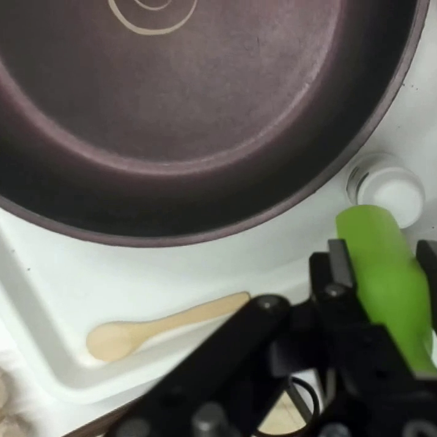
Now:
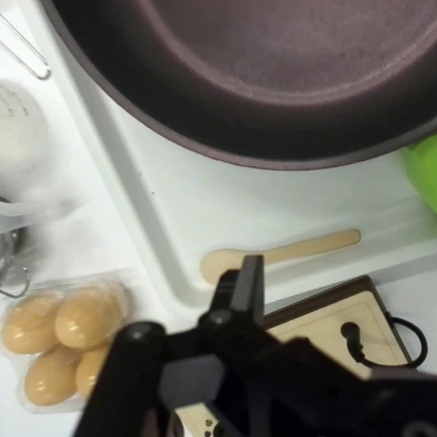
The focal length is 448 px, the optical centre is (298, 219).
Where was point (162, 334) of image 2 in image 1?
on the gripper
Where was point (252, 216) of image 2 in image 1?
[138, 286]
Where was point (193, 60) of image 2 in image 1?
[62, 132]
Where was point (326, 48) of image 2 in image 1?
[199, 118]
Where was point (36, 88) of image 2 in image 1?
out of view
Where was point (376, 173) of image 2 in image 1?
[260, 235]
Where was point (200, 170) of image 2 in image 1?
[78, 243]
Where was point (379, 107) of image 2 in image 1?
[254, 174]
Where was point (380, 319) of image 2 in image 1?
hidden
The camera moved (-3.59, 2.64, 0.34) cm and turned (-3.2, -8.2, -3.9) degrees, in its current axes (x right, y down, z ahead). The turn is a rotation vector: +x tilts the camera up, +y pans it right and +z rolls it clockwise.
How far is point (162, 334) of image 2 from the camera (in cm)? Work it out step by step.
Same point in image 1: it moves with the camera, so can't triangulate
Depth by eye ≈ 10.8 cm
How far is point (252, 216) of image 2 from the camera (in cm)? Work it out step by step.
Same point in image 1: (138, 286)
Lens distortion: small
Without the rotation = (138, 286) rotated by (3.2, 8.2, 3.9) degrees = (205, 250)
Shift in x = 205 − 252 = -47 px
Pixels from centre = 205 − 298 = -93 px
Depth = (focal length × move right − pixels from centre × move ahead) / shift = (448 × (-3.59) − (-93) × 0.34) / (-47) = (-1608.32 − (-31.62)) / (-47) = -1576.7 / (-47) = 33.5 cm
